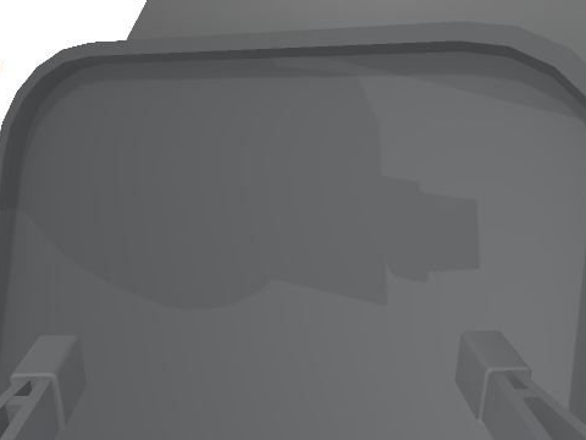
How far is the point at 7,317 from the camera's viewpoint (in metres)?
0.25

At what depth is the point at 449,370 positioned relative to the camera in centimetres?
17.0

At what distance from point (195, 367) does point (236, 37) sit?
0.13m

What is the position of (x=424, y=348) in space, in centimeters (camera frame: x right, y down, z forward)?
(4.2, 4.2, 17.4)

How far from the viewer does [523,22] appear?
0.559 ft

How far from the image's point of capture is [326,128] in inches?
7.50

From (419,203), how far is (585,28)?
0.07m

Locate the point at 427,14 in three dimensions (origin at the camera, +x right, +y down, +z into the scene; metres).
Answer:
(0.045, -0.069, 0.182)

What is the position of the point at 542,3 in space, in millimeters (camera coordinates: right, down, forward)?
(77, -67, 169)

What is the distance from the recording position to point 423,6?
18.3 cm

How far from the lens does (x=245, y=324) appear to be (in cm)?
19.9

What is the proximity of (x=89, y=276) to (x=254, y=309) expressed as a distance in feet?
0.27

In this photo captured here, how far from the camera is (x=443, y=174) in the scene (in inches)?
6.86

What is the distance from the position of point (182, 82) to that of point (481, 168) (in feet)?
0.40

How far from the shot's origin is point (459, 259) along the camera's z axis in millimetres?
171

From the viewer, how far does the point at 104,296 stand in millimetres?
225

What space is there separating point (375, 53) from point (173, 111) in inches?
3.32
